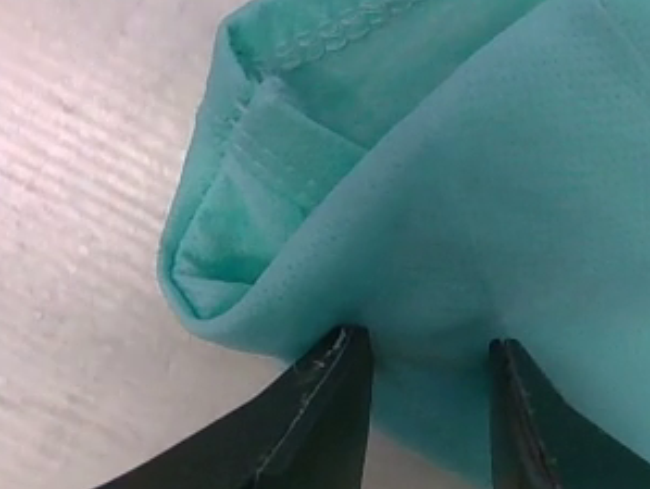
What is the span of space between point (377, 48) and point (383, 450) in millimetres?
74

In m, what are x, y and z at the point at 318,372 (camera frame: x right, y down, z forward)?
(-0.001, 0.018, 0.121)

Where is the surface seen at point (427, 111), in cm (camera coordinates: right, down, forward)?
(1.7, -2.2, 13.9)

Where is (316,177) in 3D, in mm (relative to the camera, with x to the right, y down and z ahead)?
(-1, -11, 144)

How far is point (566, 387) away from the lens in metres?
0.156

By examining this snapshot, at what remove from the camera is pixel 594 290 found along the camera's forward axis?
0.148 metres

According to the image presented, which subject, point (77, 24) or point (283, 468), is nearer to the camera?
point (283, 468)

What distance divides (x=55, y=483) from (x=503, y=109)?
0.105 metres

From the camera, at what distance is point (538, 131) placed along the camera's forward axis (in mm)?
139

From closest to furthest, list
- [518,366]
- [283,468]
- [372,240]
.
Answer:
[283,468]
[518,366]
[372,240]

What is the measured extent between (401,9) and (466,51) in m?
0.012

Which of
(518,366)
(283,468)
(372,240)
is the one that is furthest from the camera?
(372,240)

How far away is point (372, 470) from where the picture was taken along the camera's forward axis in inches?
6.35

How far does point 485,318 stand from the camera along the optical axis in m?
0.151

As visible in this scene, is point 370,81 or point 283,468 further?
point 370,81

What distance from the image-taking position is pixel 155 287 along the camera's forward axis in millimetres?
152

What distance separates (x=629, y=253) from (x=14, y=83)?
0.105 meters

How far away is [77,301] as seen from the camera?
15.4 cm

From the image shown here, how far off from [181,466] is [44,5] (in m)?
0.082

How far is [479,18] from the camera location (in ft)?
0.446

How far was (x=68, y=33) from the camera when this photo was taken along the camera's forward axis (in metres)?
0.140

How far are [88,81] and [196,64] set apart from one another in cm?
1.7

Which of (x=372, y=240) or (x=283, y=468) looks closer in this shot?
(x=283, y=468)
